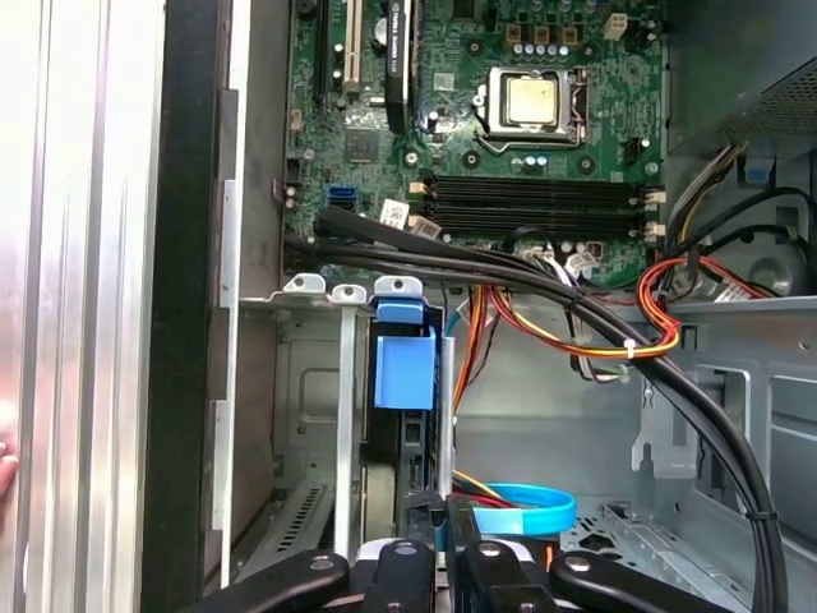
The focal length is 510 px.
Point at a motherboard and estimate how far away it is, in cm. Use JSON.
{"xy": [464, 121], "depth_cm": 32.8}
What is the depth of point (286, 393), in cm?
33.3
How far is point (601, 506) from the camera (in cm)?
33.7
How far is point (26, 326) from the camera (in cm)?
33.7
